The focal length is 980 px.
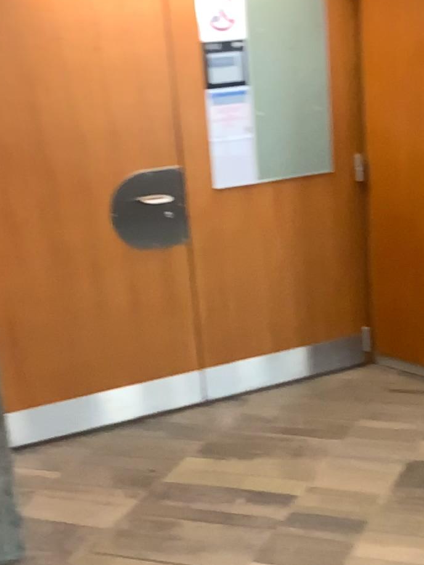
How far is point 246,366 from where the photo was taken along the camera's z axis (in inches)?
189

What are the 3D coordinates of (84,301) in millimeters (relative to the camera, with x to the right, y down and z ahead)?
(-571, 87, 4396)

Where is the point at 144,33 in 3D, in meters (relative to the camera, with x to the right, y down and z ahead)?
(-0.29, -1.07, 4.29)

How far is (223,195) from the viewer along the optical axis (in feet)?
15.0

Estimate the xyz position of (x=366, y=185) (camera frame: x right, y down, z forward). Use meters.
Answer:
(0.76, -0.47, 4.81)

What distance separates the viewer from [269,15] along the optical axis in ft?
14.8

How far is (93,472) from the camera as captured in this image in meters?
3.98

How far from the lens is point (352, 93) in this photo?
4.78 metres

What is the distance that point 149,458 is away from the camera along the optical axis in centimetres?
409

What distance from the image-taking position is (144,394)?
15.1ft

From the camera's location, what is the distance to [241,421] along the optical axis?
4420 mm

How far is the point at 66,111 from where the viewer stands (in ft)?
13.8
